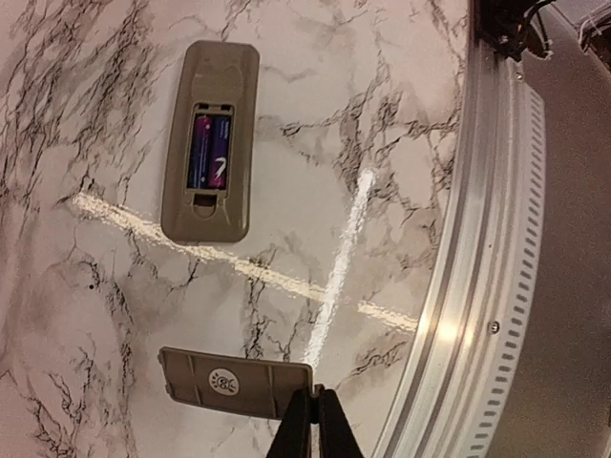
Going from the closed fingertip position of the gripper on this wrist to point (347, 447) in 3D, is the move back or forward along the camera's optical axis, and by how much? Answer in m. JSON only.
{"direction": "back", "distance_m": 0.032}

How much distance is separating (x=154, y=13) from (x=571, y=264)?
1.519 ft

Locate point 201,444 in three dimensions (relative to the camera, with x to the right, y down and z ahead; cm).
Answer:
(-6.8, 12.9, 16.3)

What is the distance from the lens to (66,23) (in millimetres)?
163

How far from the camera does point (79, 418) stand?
143 mm

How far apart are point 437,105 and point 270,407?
25.2cm

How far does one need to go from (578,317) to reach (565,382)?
0.248 feet

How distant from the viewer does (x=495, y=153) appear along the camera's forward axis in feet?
0.841

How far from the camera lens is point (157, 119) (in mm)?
179

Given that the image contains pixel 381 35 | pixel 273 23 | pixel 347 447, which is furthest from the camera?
pixel 381 35

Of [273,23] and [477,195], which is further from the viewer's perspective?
[477,195]

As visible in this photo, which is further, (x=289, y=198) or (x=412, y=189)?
(x=412, y=189)

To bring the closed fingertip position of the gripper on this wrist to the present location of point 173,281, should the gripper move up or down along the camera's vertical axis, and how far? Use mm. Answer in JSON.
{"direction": "up", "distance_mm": 27}

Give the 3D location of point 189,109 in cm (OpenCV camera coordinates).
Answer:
(-6.9, -7.2, 16.5)

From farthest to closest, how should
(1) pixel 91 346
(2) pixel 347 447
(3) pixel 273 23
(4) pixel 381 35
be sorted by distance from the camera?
(4) pixel 381 35
(3) pixel 273 23
(1) pixel 91 346
(2) pixel 347 447

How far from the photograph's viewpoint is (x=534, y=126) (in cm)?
28.3

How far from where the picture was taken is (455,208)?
233 mm

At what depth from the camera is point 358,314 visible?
0.659 ft

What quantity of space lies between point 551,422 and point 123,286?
0.426 meters

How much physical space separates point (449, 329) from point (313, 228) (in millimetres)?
128

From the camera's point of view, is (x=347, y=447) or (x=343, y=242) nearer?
(x=347, y=447)

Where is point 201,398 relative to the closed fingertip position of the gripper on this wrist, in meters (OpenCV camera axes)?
(-0.039, 0.004, 0.006)

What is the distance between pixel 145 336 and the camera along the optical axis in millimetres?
163

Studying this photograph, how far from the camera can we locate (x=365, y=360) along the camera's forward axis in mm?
198

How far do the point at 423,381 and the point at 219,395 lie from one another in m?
0.167

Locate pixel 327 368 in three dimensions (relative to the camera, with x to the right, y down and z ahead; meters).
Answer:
(0.010, 0.083, 0.191)

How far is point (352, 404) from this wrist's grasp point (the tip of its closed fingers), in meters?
0.118
